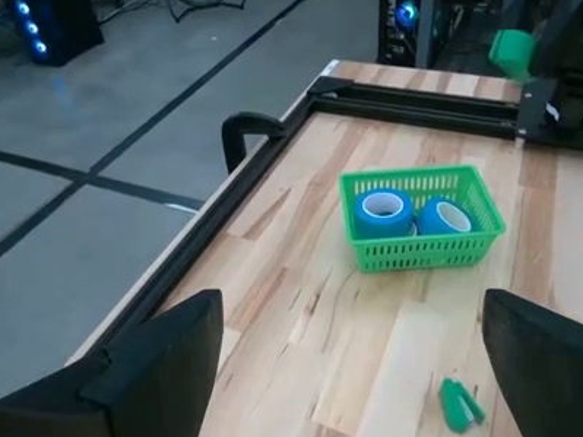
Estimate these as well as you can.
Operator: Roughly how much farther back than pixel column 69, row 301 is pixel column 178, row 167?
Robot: 1.8 ft
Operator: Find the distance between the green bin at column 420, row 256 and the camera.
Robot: 1.5 ft
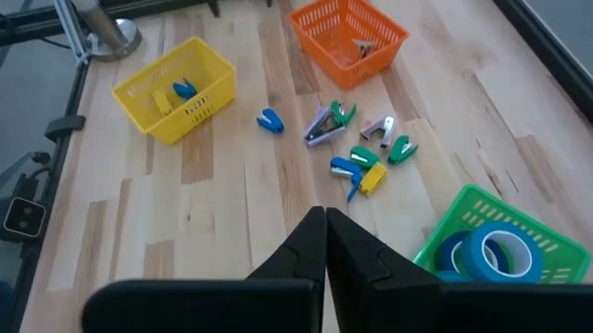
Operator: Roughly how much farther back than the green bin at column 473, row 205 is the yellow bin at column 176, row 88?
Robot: 0.5 ft
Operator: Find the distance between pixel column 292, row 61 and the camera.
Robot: 1.6 ft
